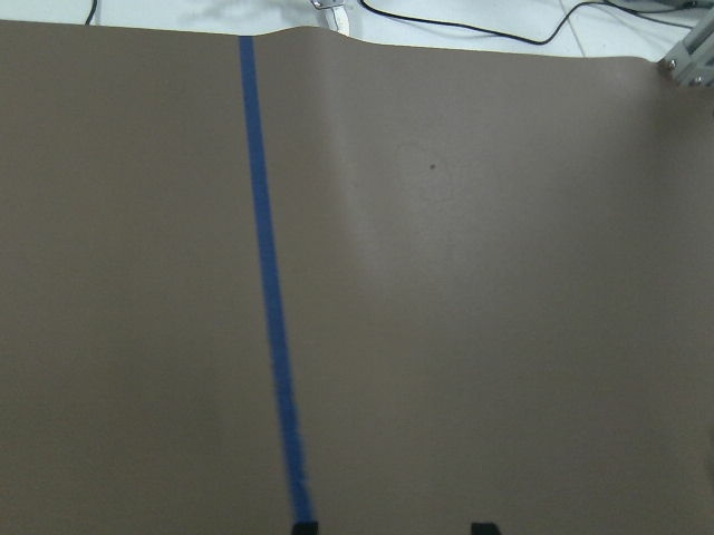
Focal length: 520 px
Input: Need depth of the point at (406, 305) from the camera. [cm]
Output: 31.4 centimetres.
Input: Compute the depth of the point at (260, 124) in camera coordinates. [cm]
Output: 35.0 centimetres.
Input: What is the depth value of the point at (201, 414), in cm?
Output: 26.4 centimetres.
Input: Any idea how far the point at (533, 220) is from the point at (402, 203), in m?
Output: 0.095 metres.
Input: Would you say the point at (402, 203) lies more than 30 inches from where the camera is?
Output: No.
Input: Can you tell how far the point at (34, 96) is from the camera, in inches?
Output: 12.7 inches.
